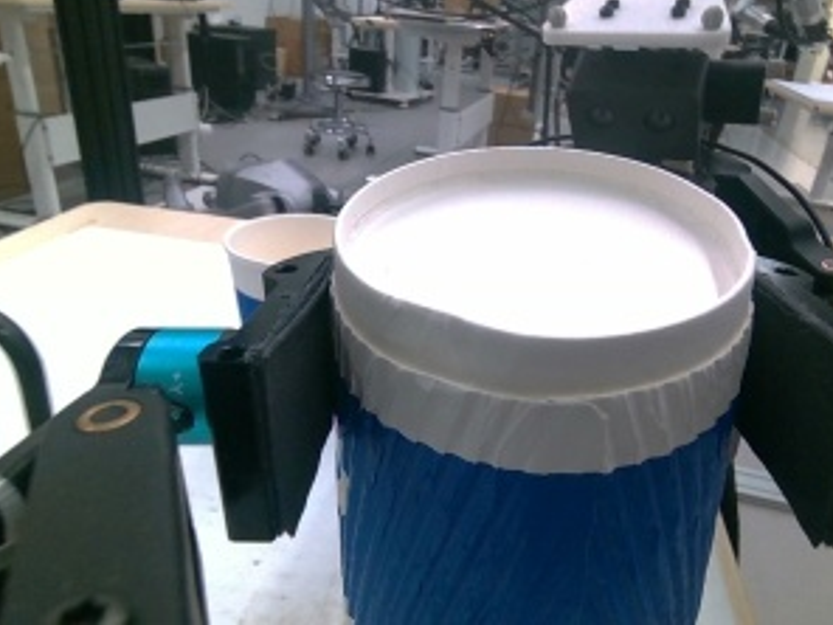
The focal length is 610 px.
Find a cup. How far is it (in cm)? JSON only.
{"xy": [544, 271], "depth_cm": 8.5}
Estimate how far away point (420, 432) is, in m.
0.076
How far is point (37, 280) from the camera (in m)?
0.451
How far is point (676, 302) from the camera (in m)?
0.081
